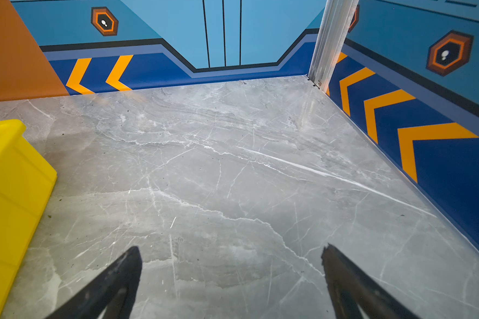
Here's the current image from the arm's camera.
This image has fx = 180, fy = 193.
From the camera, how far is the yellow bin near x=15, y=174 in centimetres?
17.5cm.
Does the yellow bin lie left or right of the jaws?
Left.
